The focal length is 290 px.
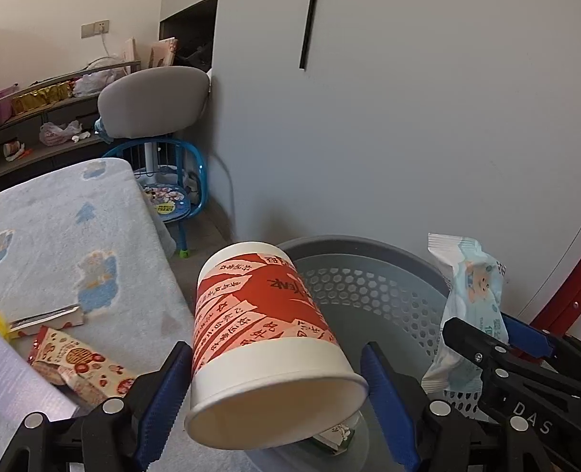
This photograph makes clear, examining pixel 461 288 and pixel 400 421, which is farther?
pixel 461 288

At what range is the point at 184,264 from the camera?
92.1 cm

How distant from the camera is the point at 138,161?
1051 millimetres

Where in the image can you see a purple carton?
(3, 375)

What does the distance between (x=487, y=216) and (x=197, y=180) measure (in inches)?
43.03

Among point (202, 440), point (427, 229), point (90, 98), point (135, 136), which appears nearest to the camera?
point (202, 440)

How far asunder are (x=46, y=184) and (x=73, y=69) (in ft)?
4.629

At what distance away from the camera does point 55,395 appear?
116mm

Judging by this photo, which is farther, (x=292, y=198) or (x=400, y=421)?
(x=292, y=198)

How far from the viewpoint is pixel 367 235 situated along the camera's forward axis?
0.477 m

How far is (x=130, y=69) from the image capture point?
1.185m

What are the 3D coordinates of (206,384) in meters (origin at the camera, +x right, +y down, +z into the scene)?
(-0.026, 0.045, 0.079)

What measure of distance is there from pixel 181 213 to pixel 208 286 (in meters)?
0.772

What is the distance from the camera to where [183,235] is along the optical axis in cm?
90.9

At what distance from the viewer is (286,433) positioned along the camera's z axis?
0.325 feet

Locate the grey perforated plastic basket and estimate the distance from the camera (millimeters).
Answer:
(376, 284), 327 millimeters

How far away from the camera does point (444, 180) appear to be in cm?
33.6

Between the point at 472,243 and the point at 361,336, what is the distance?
22.3 centimetres

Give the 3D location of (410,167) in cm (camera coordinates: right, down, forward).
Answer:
(16.5, -9.9, 37.7)

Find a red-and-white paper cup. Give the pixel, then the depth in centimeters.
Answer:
(262, 335), 8.9 centimeters

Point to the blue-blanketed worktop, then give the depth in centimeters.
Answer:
(49, 251), 25.9 centimeters
